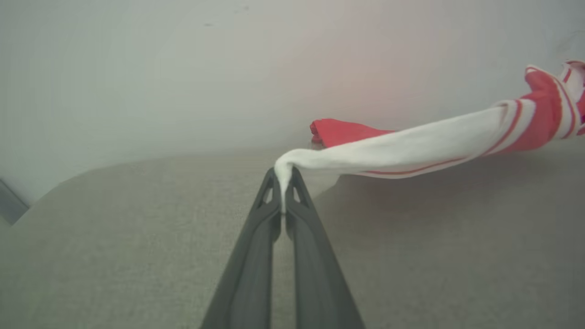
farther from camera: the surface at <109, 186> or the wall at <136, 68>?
The wall at <136, 68> is deeper.
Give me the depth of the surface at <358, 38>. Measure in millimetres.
Approximately 434 millimetres.
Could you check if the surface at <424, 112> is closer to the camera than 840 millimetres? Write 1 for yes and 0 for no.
1
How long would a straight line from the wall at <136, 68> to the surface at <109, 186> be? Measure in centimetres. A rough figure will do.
Estimated: 26 centimetres.
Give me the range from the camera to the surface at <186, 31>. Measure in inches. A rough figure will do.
Maybe 16 inches.
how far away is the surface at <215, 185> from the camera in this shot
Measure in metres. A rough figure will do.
The depth is 0.29 metres.
